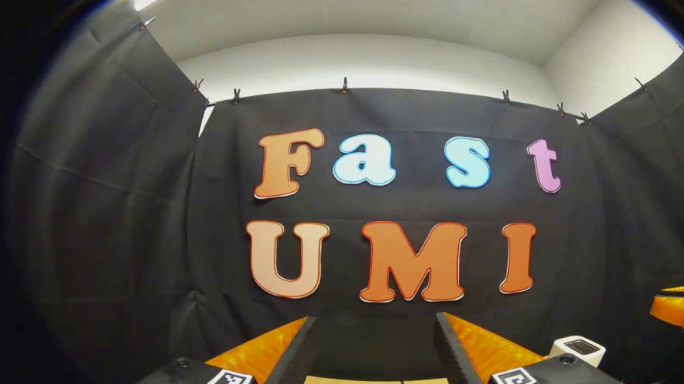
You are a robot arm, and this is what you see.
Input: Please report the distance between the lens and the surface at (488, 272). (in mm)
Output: The camera is 710 millimetres from the surface at (488, 272).
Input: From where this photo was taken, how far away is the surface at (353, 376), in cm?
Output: The depth is 65.8 centimetres.
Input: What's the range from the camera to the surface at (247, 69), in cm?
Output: Its depth is about 222.8 centimetres.
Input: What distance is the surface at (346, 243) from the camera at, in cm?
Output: Roughly 80.4 centimetres from the viewpoint.
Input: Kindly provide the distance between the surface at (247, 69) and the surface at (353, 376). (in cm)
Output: About 297.3 centimetres apart.
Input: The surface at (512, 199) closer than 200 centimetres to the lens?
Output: yep
